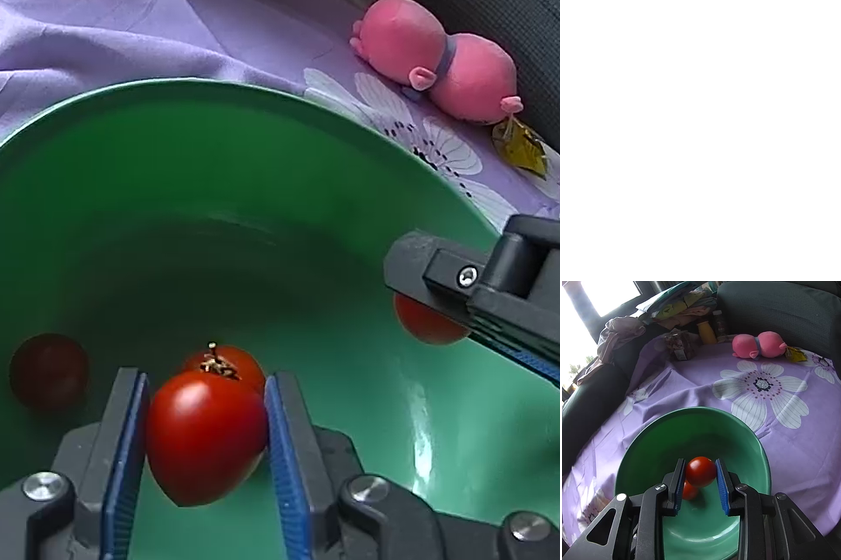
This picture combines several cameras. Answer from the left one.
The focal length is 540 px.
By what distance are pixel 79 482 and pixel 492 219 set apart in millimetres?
401

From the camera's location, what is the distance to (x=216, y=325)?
0.737 feet

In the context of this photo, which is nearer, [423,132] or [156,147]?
[156,147]

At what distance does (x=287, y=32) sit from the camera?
45.2 centimetres

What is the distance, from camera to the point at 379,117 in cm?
40.1

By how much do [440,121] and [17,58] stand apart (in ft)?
1.262

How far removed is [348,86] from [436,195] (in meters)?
0.260

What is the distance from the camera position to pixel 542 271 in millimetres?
74

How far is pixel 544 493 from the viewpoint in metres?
0.149

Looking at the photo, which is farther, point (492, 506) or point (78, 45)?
point (78, 45)

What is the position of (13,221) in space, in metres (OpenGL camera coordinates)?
(-0.084, 0.018, -0.153)

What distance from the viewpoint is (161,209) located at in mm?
219

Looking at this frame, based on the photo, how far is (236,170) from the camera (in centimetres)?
22.3

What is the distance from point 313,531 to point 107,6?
0.382 m

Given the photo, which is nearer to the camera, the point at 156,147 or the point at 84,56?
the point at 156,147

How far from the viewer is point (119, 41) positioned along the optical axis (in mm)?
284

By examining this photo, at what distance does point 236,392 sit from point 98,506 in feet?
0.154

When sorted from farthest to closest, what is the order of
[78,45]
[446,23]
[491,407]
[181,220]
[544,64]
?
[446,23] > [544,64] > [78,45] > [181,220] > [491,407]

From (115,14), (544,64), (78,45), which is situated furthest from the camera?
(544,64)

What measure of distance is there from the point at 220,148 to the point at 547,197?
43.4 cm

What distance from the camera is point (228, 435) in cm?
11.0

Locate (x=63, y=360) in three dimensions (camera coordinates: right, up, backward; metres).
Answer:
(-0.072, -0.028, -0.168)

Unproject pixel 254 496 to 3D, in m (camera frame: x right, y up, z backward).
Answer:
(-0.008, -0.079, -0.185)
